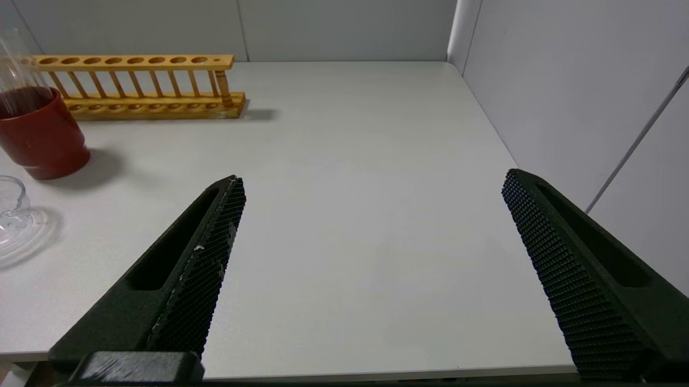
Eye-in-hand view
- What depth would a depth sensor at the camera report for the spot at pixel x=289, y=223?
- Close to 38.1 centimeters.
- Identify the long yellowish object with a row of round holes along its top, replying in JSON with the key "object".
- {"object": "test tube rack"}
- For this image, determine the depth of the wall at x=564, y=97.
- 39.9 centimeters.
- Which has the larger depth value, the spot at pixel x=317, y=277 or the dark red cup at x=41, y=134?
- Looks like the dark red cup at x=41, y=134.
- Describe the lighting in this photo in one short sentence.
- The scene is evenly lit, with soft shadows beside the objects on the table.
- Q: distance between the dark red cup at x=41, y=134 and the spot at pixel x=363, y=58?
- That's roughly 57.0 centimeters.
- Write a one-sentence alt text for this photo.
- A gripper's two black fingers reach over a mostly empty white tabletop, with a rack, a cup and clear glassware at the left.
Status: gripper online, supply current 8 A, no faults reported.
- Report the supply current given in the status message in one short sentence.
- The supply current is 8 A.
